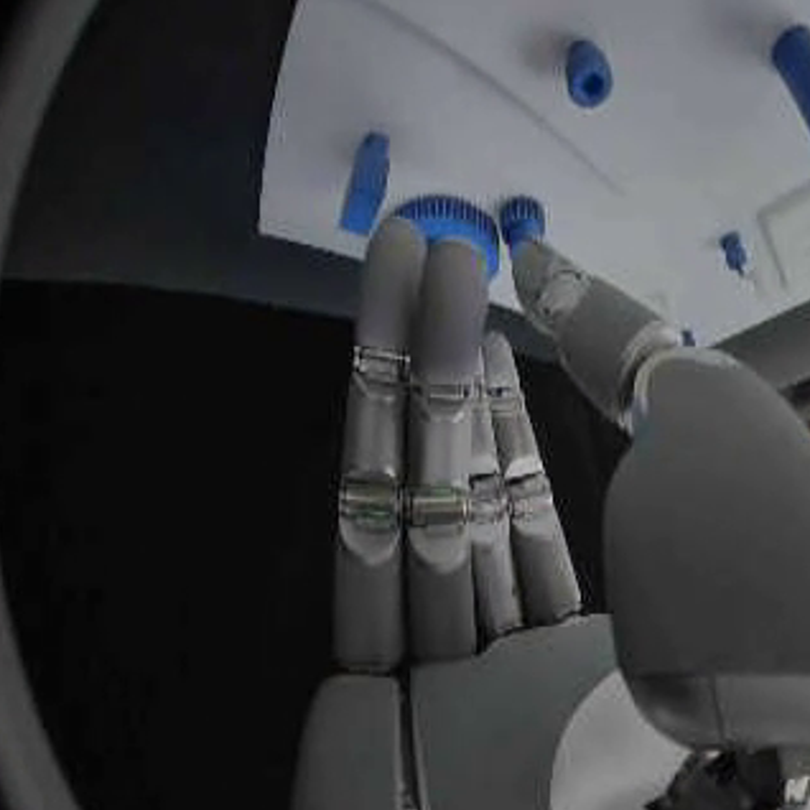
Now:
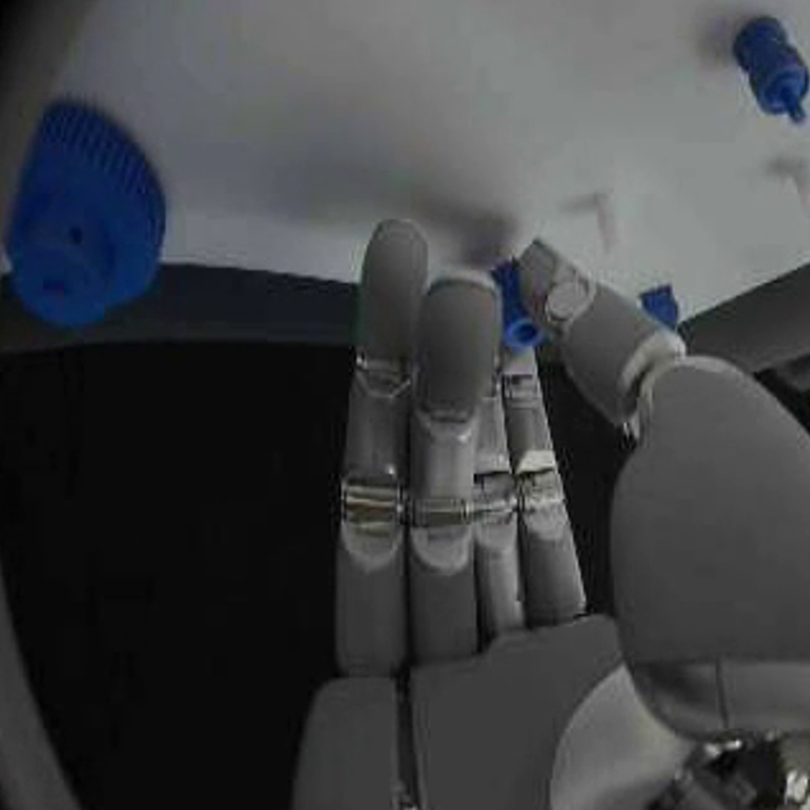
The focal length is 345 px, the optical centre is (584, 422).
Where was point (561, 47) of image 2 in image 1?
[660, 250]
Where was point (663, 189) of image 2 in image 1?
[689, 289]
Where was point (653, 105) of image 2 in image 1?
[688, 263]
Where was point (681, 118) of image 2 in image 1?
[699, 265]
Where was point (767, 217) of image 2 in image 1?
[743, 296]
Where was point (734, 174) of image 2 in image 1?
[722, 281]
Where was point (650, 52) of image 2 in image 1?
[689, 249]
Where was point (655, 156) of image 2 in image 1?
[687, 278]
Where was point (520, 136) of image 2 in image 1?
[639, 274]
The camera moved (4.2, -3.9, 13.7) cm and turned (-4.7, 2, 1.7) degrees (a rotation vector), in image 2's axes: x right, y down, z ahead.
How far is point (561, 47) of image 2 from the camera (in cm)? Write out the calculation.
In image 1: (660, 250)
Lens distortion: too large to triangulate
Depth by eye ≈ 5.6 cm
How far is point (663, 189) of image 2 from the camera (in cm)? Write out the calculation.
In image 1: (689, 289)
Lens distortion: too large to triangulate
Depth by eye ≈ 10.7 cm
